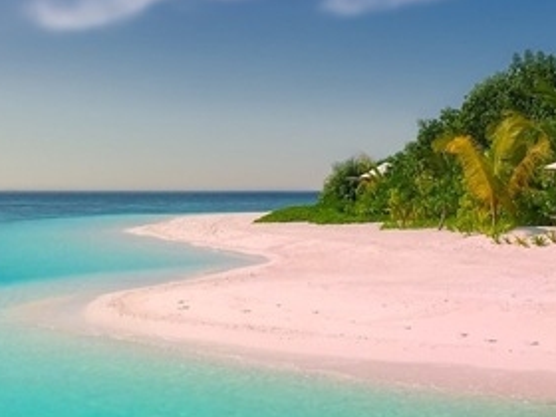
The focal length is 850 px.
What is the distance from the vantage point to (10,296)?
61.8 feet

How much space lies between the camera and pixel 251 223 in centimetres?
4417

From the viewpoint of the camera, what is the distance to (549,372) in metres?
9.19

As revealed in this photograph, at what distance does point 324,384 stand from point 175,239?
28.7 metres

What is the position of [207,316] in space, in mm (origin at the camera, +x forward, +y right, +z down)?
(13647, -1119, 1738)

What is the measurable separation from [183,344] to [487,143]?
2316 centimetres

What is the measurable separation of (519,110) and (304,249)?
11769mm

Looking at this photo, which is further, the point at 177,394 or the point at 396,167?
the point at 396,167

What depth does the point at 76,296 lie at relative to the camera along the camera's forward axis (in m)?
18.0

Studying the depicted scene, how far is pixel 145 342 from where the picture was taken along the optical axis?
12.4 metres

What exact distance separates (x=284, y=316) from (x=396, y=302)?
6.09ft

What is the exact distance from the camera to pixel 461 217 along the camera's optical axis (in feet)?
82.7

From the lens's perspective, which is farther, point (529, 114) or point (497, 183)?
point (529, 114)

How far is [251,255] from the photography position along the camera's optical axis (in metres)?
27.3

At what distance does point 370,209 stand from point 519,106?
7878 millimetres

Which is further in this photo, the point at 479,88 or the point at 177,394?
the point at 479,88

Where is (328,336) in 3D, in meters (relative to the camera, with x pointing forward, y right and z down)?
(11.65, 0.70, 1.78)

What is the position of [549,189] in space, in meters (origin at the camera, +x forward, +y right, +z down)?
(23.32, 7.63, -0.54)

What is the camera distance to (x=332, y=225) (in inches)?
1427

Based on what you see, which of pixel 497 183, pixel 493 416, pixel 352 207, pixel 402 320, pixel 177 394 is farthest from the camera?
pixel 352 207

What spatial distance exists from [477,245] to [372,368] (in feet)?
40.0

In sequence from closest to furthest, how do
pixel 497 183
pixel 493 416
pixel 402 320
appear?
pixel 493 416 → pixel 402 320 → pixel 497 183

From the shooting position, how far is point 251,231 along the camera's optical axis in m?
37.2
